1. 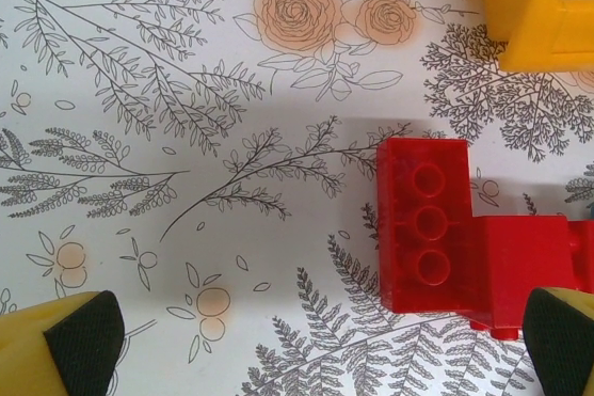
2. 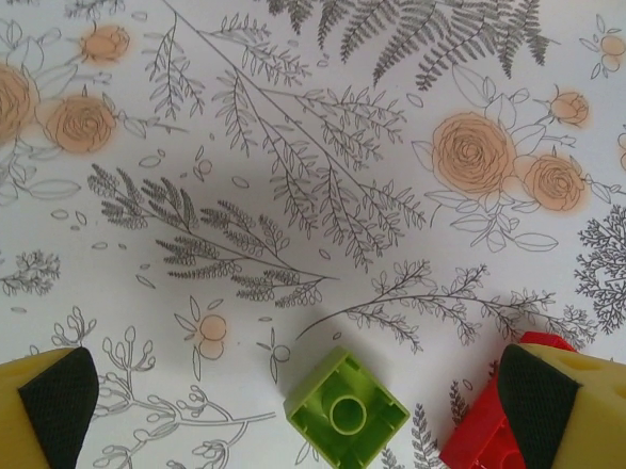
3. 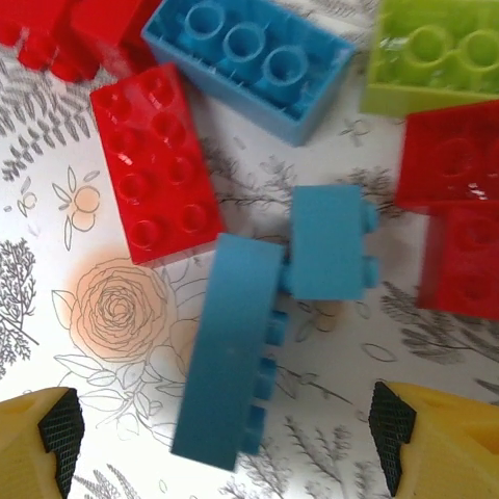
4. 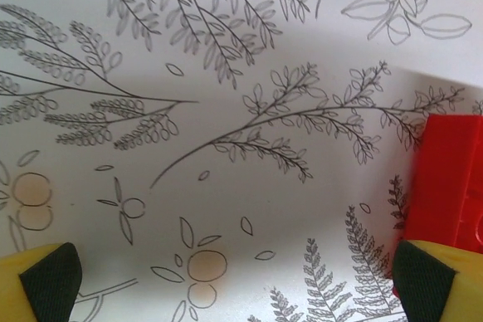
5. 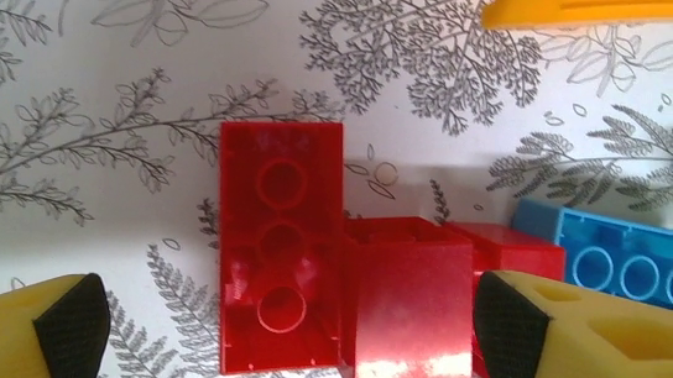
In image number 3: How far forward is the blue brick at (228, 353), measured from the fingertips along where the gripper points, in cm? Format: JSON {"value_cm": 2.0}
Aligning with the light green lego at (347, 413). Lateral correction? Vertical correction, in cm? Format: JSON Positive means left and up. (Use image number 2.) {"left_cm": -1.9, "up_cm": -5.9}
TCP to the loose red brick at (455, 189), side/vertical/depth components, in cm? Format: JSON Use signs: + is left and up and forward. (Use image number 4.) {"left_cm": -6.6, "up_cm": 1.7, "forward_cm": 1.0}
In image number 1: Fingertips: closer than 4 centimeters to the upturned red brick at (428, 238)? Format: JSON {"value": false}
